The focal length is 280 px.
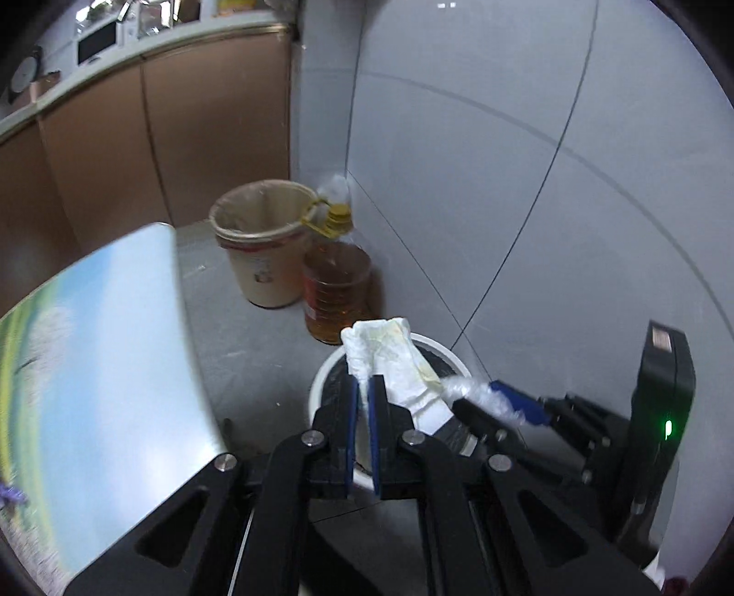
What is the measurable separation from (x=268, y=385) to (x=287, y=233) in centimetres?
35.4

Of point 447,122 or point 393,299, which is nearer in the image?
point 447,122

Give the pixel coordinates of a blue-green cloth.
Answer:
(101, 344)

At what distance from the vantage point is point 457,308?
0.417 metres

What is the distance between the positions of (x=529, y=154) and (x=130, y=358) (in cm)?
40.8

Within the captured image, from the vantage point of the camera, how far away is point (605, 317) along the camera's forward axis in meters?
0.186

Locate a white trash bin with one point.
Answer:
(321, 381)

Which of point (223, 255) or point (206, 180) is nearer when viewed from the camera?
point (206, 180)

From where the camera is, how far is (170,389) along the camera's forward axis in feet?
0.503

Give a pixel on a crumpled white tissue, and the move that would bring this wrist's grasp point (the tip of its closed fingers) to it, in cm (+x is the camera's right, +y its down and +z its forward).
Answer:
[395, 362], offset (1.7, -0.7, 1.3)

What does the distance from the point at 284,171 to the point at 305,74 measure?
397mm

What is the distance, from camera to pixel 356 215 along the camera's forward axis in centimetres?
75.5

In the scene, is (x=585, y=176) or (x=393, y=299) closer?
(x=585, y=176)

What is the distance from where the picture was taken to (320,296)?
1.967 feet

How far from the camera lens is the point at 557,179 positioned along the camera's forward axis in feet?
0.660

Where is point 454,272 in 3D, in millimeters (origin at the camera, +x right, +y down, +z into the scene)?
(137, -55, 405)

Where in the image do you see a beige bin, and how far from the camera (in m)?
(262, 257), 0.599 m

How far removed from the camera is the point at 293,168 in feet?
2.561

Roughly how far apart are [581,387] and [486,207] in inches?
9.29

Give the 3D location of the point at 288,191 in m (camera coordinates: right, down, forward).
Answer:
(-0.206, -0.323, 0.711)

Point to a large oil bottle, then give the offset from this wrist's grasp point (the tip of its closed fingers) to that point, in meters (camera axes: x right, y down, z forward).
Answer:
(335, 289), offset (-0.056, -0.074, 0.446)

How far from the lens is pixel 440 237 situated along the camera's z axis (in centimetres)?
41.9
